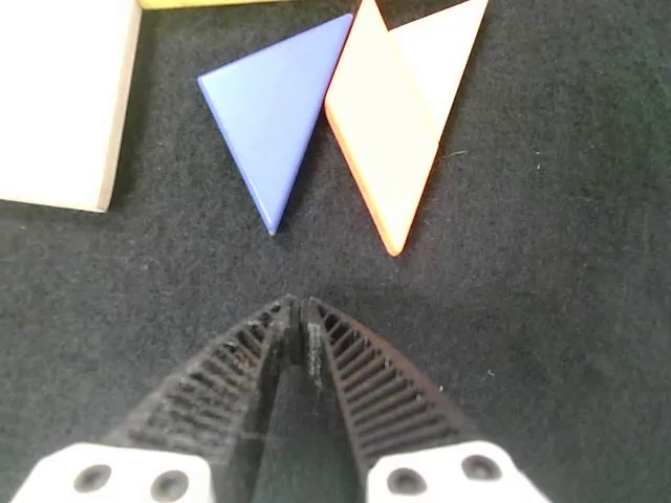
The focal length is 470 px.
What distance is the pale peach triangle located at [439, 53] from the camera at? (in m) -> About 0.138 metres
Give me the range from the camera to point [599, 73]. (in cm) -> About 15.1 centimetres
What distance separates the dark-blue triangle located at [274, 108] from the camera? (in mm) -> About 129 millimetres
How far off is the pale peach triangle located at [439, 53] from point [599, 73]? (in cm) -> About 5.5 centimetres
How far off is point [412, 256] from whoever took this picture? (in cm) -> About 14.1 centimetres
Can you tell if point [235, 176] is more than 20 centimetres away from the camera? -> No
